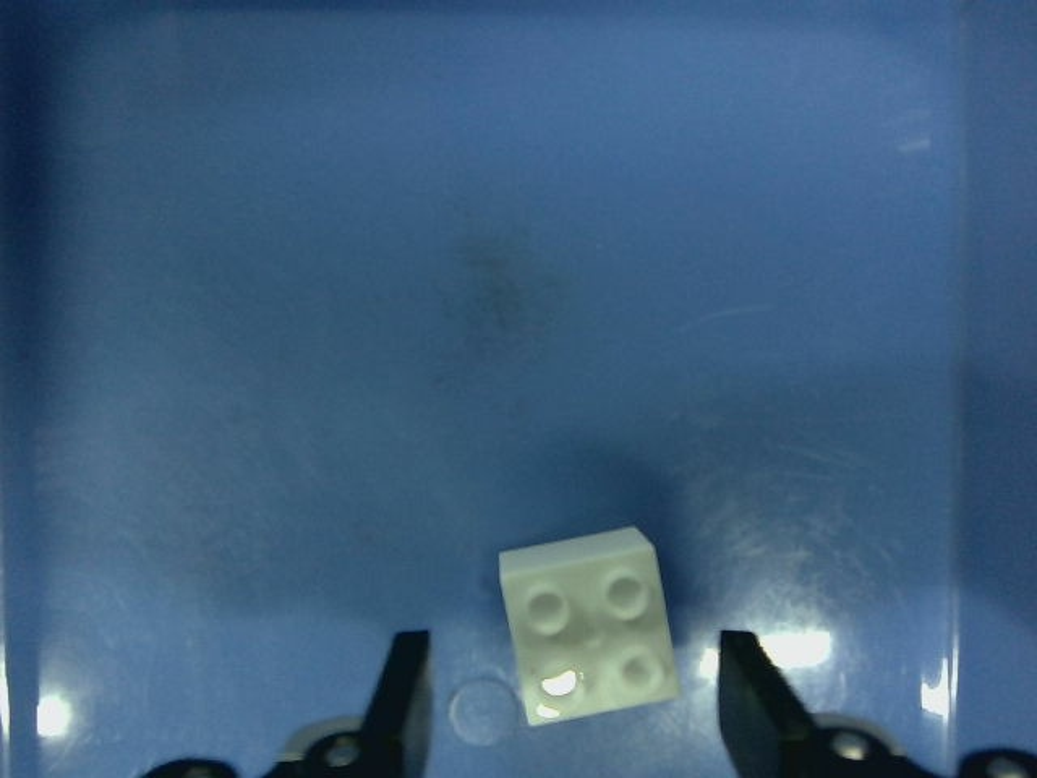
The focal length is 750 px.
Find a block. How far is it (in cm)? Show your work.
Pixel: (585, 607)
Edges: (572, 540), (605, 710)
Span in the image = √((605 - 572)² + (710 - 540)²) = 173 px
Actual span ≈ 3.5 cm
Depth = focal length · actual span / span in the image = 750 · 3.5 / 173 = 15.2 cm
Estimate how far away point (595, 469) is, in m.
0.17
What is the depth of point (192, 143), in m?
0.17
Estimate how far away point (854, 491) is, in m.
0.18
